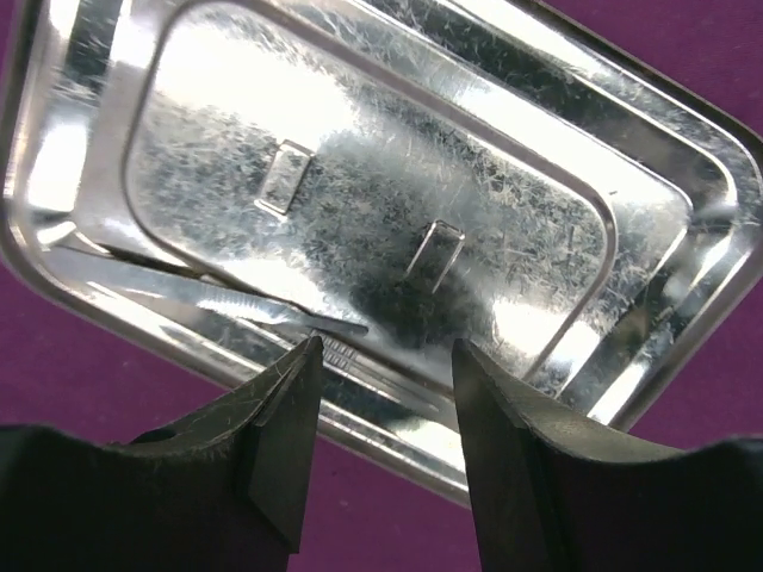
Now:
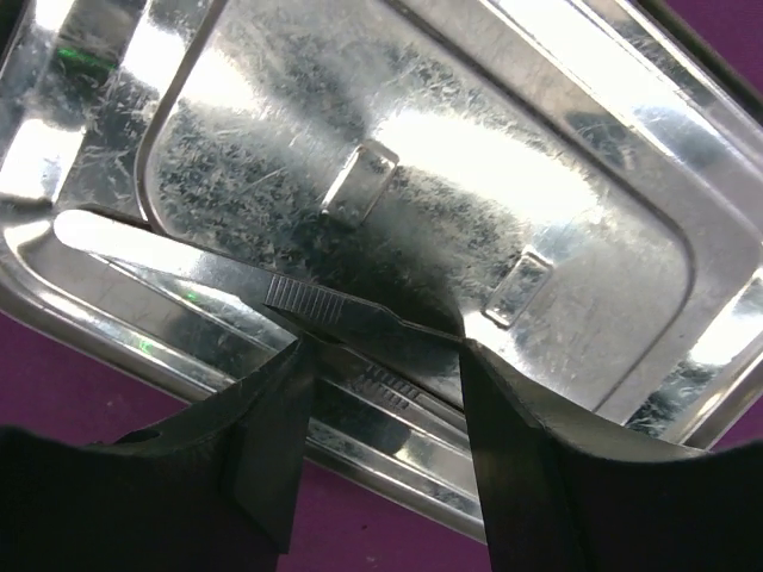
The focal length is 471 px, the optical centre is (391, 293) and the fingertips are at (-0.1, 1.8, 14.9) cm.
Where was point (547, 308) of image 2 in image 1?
[466, 272]
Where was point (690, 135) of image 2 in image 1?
[581, 99]
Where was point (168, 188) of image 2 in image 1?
[143, 193]
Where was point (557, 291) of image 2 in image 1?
[472, 256]
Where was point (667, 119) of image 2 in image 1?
[553, 87]
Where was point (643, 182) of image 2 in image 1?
[540, 149]
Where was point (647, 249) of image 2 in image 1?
[558, 212]
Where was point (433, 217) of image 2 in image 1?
[348, 198]
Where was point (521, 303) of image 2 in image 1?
[440, 269]
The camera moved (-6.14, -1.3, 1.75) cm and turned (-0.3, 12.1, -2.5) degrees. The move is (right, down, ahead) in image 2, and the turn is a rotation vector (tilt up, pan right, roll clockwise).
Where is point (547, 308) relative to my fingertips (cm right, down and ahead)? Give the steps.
In image 1: (466, 272)
Lens distortion: small
Corrected for the turn = (466, 272) rotated by (0.3, -12.1, 2.5) degrees = (367, 271)
Parallax in x = 367 - 547 = -180 px
Pixels from centre = 367 - 391 = -24 px
Depth = (focal length · move right - pixels from centre · move ahead) / parallax = (471 · (-6.14) - (-24) · 1.75) / (-180) = (-2891.94 - (-42)) / (-180) = -2849.94 / (-180) = 15.8 cm
Right of the camera = (x - centre x) · depth / focal length = (547 - 391) · 15.8 / 471 = 5.2 cm
Down from the camera = (y - centre y) · depth / focal length = (308 - 293) · 15.8 / 471 = 0.5 cm
From the fingertips = (right, down, depth) - fingertips = (5.2, 0.5, 15.8) - (-0.1, 1.8, 14.9) = (5.3, -1.3, 0.9) cm
Between the fingers? no
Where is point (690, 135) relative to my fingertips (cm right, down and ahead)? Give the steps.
In image 1: (581, 99)
Lens distortion: small
Corrected for the turn = (581, 99) rotated by (0.3, -12.1, 2.5) degrees = (481, 114)
Parallax in x = 481 - 690 = -209 px
Pixels from centre = 481 - 391 = 90 px
Depth = (focal length · move right - pixels from centre · move ahead) / parallax = (471 · (-6.14) - 90 · 1.75) / (-209) = (-2891.94 - 157.5) / (-209) = -3049.44 / (-209) = 14.6 cm
Right of the camera ≈ 9.4 cm
Down from the camera ≈ -5.0 cm
From the fingertips = (right, down, depth) - fingertips = (9.4, -5.0, 14.6) - (-0.1, 1.8, 14.9) = (9.5, -6.8, -0.3) cm
Between the fingers? no
